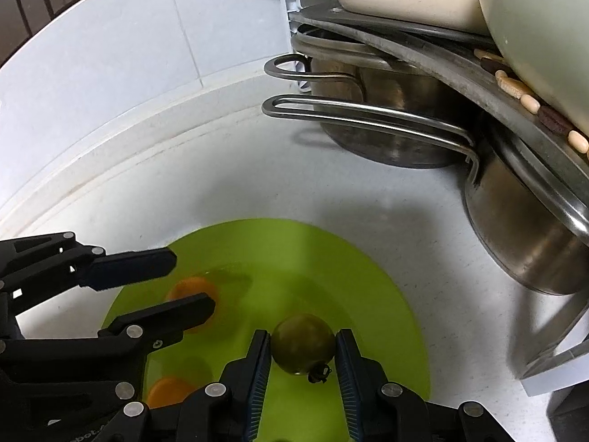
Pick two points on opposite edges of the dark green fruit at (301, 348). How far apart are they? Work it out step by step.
Actual span ≈ 2.8 cm
Edge pixels: (291, 374), (316, 316)
Span in pixels = √((316 - 291)² + (374 - 316)²) = 63 px
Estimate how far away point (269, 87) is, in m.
0.315
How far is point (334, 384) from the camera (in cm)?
14.7
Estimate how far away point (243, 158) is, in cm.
27.1
